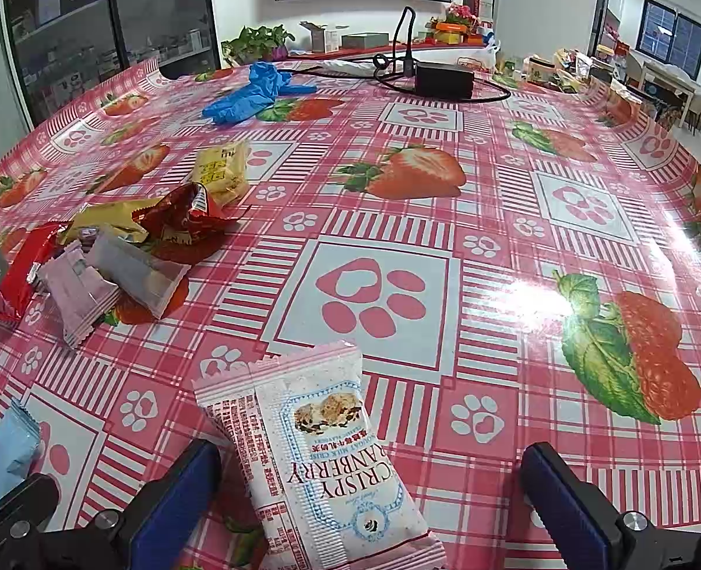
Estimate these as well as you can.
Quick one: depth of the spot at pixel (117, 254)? 0.167 m.
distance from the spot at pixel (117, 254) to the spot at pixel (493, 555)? 0.216 m.
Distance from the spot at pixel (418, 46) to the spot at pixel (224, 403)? 2.966 m.
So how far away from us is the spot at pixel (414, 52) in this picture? 2.302 m.
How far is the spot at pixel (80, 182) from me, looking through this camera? 0.289 m.
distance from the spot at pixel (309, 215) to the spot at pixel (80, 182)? 0.288 m.
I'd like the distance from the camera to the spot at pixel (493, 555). 0.079 m.
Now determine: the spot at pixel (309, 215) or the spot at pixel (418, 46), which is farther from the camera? The spot at pixel (418, 46).
